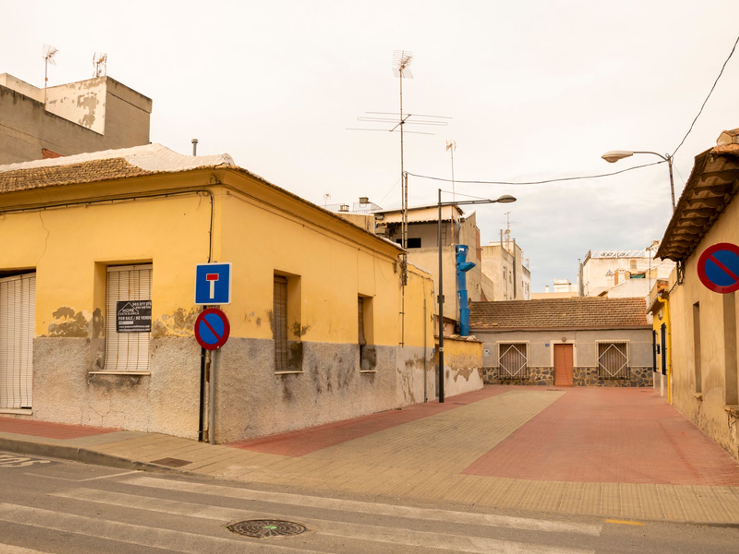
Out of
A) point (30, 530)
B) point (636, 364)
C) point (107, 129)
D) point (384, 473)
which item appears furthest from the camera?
point (636, 364)

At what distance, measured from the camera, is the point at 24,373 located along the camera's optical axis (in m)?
12.6

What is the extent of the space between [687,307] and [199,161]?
1172 cm

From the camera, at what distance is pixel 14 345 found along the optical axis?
12.8 meters

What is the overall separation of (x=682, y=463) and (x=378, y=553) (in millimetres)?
6532

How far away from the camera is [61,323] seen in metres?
11.9

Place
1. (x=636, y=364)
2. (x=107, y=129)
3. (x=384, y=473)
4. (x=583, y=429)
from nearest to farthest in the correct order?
(x=384, y=473)
(x=583, y=429)
(x=107, y=129)
(x=636, y=364)

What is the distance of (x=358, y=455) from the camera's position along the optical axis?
1063 cm

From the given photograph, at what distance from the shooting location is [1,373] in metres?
12.8

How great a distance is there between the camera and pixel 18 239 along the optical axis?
12.6 metres

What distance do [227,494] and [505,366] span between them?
106ft

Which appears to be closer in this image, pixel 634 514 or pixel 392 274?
pixel 634 514

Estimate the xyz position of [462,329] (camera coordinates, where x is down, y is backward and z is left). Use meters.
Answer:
(2.78, -35.70, -4.93)

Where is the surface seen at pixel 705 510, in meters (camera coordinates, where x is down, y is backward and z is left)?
(2.47, -7.06, -3.56)

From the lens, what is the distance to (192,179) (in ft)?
36.7

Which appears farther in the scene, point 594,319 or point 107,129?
point 594,319

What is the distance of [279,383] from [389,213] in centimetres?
2806

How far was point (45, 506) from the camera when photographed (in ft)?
21.3

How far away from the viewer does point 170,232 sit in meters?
11.3

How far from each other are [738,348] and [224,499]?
772 cm

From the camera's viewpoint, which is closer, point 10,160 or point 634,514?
point 634,514

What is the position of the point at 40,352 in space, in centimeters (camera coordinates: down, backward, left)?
(134, -1205, 584)

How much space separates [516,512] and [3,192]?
1062 cm
